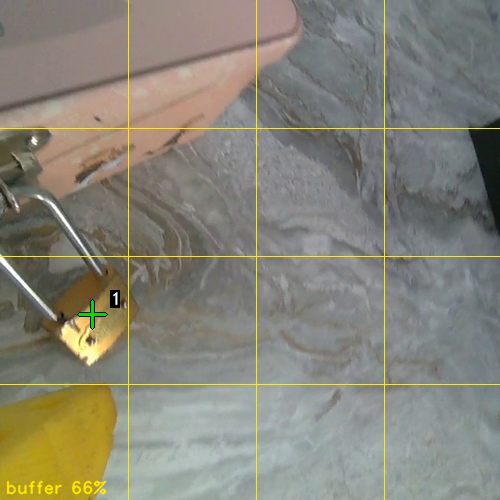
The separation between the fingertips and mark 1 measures 91 mm.
